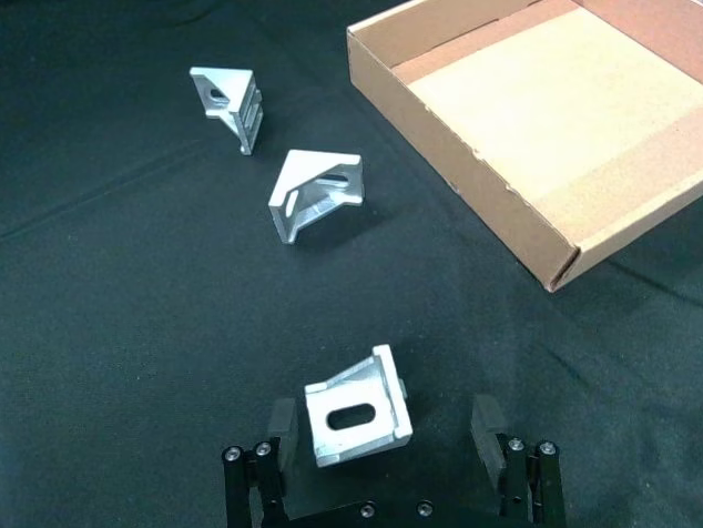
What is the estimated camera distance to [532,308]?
0.222 m

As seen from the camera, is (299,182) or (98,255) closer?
(299,182)

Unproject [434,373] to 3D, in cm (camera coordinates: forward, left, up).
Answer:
(20.9, -4.0, -5.2)

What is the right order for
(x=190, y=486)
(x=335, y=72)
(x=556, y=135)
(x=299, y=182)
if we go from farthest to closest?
(x=335, y=72)
(x=556, y=135)
(x=299, y=182)
(x=190, y=486)

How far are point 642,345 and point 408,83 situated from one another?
216 mm

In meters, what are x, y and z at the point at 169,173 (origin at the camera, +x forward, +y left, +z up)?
(0.277, 0.116, 0.058)

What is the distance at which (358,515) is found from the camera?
0.342ft

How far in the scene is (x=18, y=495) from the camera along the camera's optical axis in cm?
19.1

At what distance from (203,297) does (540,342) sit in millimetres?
174

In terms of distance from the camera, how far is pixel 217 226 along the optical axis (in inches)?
10.05

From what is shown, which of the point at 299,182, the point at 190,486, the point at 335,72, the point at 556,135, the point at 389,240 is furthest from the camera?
the point at 335,72

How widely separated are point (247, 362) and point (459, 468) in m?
0.110

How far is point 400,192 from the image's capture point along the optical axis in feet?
0.858

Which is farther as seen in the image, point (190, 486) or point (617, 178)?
point (617, 178)

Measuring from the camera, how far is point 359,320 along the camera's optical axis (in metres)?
0.224

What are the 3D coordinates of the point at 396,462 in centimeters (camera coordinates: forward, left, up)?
(19.1, -2.0, -8.7)

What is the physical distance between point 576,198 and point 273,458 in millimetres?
218

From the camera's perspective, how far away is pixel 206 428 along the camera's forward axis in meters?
0.201

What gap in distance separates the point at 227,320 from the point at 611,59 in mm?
317

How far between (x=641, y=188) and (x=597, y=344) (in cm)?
10.6

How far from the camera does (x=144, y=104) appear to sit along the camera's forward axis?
1.014ft

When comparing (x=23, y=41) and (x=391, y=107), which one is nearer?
(x=391, y=107)

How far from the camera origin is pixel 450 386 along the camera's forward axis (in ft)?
0.674
